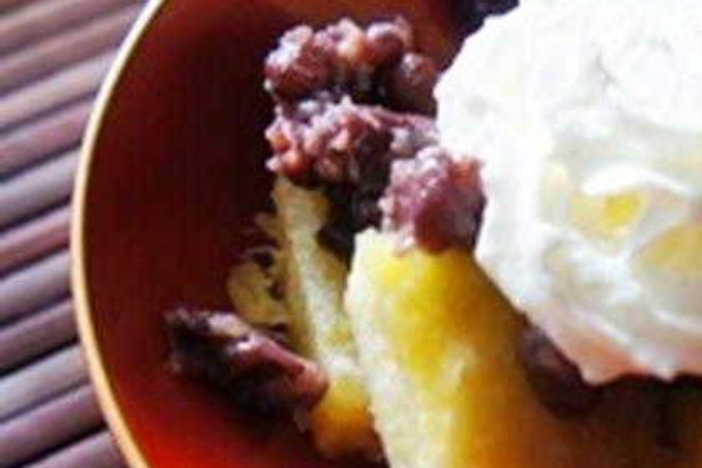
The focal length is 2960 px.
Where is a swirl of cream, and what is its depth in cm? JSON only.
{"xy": [667, 176], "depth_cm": 28.6}
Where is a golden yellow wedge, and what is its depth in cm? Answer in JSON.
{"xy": [493, 448], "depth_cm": 29.1}
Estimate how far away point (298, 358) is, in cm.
31.2
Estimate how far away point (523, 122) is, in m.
0.294
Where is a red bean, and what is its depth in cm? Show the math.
Location: (241, 361)
Edges: (166, 325), (320, 398)
Size in the image = √((320 − 166)² + (398 − 325)²) = 170 px
Real size ≈ 1.8 cm
Distance from the camera = focal length × real size ÷ size in the image = 2960 × 1.8 ÷ 170 = 31.3 cm
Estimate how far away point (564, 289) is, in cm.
28.5
